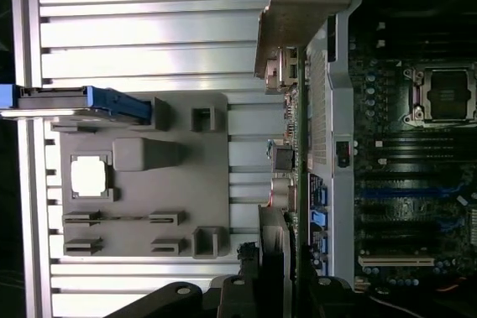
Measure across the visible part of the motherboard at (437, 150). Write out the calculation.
Real size ≈ 31.5 cm
Opposite edges: (437, 20), (437, 284)
Apparent size = 284 - 20 = 264 px
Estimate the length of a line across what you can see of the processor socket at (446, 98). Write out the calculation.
Real size ≈ 7.5 cm
Opposite edges: (446, 63), (446, 127)
Apparent size = 127 - 63 = 64 px
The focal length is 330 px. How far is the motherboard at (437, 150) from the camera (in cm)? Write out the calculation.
Distance from the camera = focal length * real size / apparent size = 330 * 31.5 / 264 = 39.4 cm
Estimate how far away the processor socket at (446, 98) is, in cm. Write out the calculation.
Distance from the camera = focal length * real size / apparent size = 330 * 7.5 / 64 = 38.7 cm
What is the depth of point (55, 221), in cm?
43.8
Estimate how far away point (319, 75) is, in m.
0.304
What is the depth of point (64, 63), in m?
0.430
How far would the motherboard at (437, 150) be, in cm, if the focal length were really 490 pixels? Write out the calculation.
Distance from the camera = focal length * real size / apparent size = 490 * 31.5 / 264 = 58.5 cm
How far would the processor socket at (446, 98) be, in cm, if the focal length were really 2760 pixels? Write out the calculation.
Distance from the camera = focal length * real size / apparent size = 2760 * 7.5 / 64 = 323.4 cm
